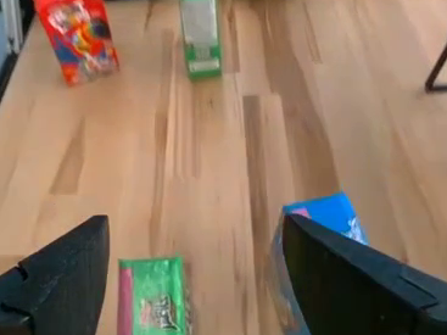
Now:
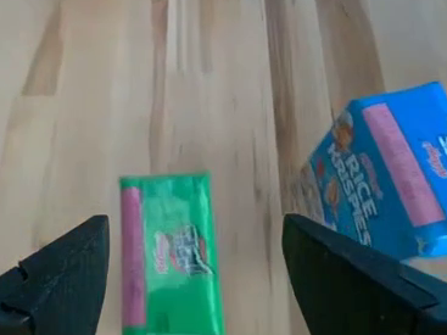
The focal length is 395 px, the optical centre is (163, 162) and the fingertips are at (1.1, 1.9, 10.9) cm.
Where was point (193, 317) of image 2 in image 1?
out of view
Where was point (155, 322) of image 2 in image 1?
out of view
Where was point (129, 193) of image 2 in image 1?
[125, 271]
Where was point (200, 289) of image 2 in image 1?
out of view
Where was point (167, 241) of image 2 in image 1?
[149, 307]
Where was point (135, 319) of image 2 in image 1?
out of view
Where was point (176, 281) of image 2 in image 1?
out of view
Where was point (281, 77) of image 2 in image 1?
[257, 180]
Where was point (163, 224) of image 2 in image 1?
[147, 294]
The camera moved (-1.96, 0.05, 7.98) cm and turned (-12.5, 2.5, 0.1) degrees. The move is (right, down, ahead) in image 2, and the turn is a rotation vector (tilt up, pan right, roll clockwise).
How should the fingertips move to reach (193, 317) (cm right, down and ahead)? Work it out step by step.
In image 1: out of view, so can't triangulate
Depth by eye ≈ 14.6 cm
Right of the camera = (x − centre x) × depth / focal length = (193 − 163) × 14.6 / 395 = 1.1 cm
Down from the camera = (y − centre y) × depth / focal length = (317 − 162) × 14.6 / 395 = 5.7 cm
From the fingertips = (right, down, depth) − fingertips = (1.1, 5.7, 14.6) − (1.1, 1.9, 10.9) = (0.0, 3.8, 3.7) cm
If I closed now, would that point be between the fingertips? no
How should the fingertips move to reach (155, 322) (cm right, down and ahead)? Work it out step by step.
In image 1: out of view, so can't triangulate
Depth by eye ≈ 14.7 cm
Right of the camera = (x − centre x) × depth / focal length = (155 − 163) × 14.7 / 395 = -0.3 cm
Down from the camera = (y − centre y) × depth / focal length = (322 − 162) × 14.7 / 395 = 6.0 cm
From the fingertips = (right, down, depth) − fingertips = (-0.3, 6.0, 14.7) − (1.1, 1.9, 10.9) = (-1.4, 4.1, 3.8) cm
If I closed now, would that point be between the fingertips? no
